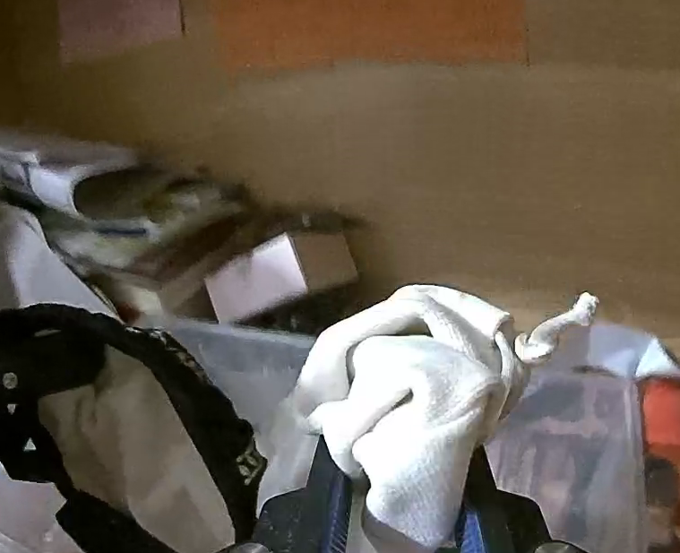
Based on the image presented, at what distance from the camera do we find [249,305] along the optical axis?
33.3cm

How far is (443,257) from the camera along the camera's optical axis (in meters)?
0.35

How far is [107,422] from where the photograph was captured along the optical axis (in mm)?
173

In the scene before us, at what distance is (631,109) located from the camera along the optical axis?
0.843ft

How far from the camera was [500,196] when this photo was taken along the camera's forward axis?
315 millimetres

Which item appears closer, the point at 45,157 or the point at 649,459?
the point at 649,459

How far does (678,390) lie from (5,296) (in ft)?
1.44

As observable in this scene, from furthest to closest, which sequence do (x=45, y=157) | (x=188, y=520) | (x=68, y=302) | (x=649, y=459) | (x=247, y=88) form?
(x=247, y=88)
(x=68, y=302)
(x=45, y=157)
(x=649, y=459)
(x=188, y=520)

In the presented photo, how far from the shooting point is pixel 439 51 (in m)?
0.29

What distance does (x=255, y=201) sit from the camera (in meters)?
0.40

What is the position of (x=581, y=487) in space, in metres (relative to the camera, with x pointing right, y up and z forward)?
(0.122, -0.106, 0.247)

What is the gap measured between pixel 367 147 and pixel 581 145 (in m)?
0.13

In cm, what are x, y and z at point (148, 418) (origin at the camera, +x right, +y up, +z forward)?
(-6.6, -4.7, 17.5)

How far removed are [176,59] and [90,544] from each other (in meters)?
0.33

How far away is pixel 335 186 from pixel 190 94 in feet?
0.43

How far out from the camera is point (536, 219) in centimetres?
31.0

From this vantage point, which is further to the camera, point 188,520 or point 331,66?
point 331,66

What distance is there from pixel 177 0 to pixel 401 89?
0.596ft

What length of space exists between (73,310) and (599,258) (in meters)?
0.28

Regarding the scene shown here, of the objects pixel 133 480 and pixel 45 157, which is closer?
pixel 133 480

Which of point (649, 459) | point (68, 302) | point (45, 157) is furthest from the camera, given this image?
point (68, 302)

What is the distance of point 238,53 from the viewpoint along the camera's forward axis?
35.1cm

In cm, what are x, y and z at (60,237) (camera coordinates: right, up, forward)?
(-17.8, 2.7, 32.0)
